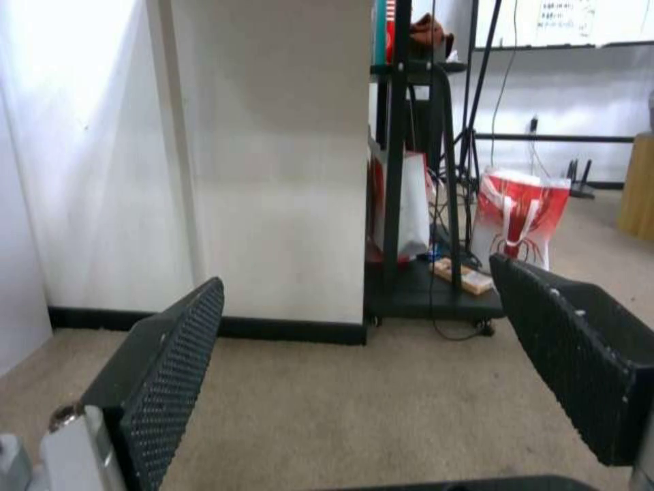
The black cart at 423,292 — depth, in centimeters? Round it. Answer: 100 cm.
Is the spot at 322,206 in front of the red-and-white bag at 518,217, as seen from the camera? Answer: Yes.
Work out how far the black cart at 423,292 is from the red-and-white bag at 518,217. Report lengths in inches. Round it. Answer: 19 in.
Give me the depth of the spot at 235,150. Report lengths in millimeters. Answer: 810 mm.
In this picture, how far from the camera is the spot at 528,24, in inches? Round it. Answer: 89 in.
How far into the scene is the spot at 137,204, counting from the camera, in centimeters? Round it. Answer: 87 cm.
